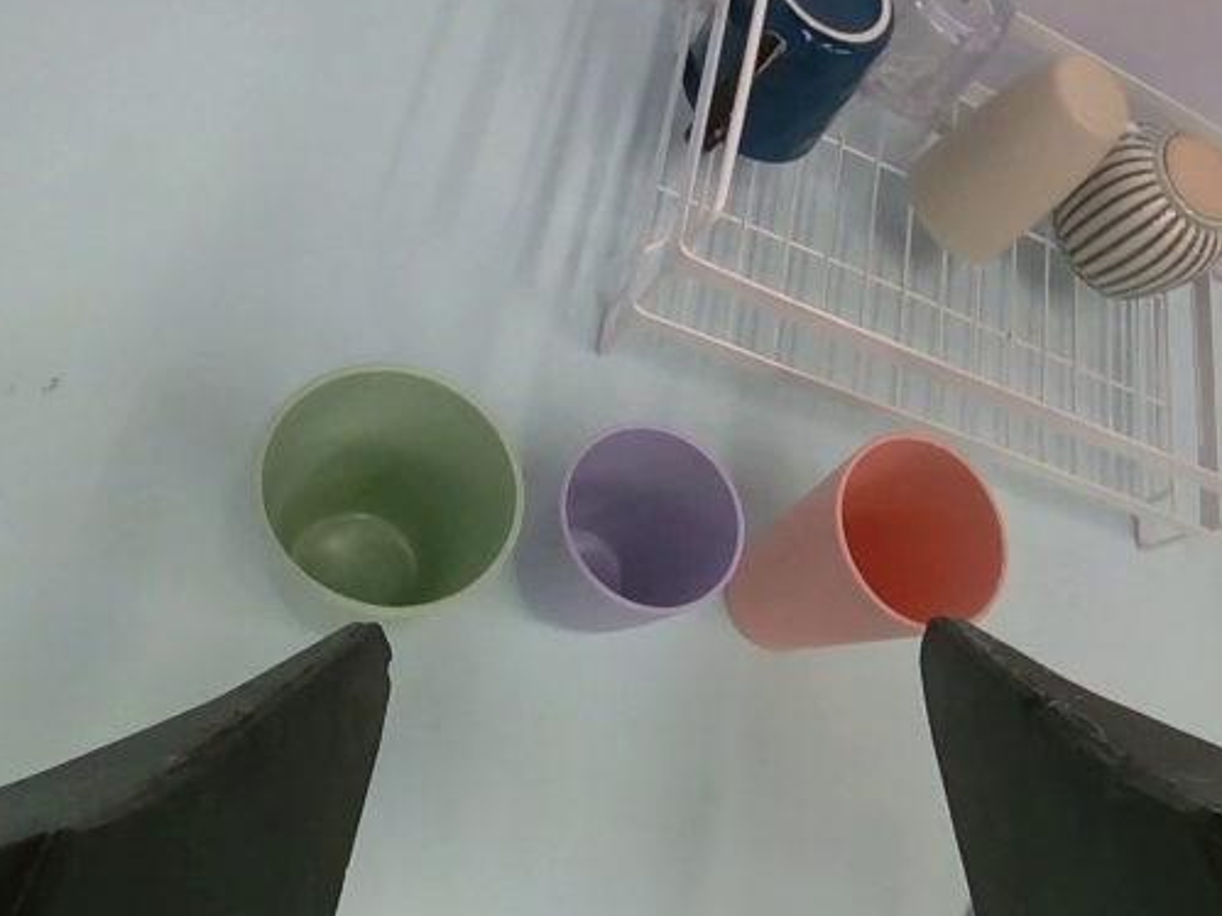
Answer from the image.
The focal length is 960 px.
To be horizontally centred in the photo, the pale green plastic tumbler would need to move right.
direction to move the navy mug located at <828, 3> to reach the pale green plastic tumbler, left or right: left
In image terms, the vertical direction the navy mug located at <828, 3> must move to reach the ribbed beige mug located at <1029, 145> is down.
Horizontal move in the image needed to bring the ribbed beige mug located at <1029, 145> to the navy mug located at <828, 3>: left.
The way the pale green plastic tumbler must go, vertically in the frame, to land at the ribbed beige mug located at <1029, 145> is up.
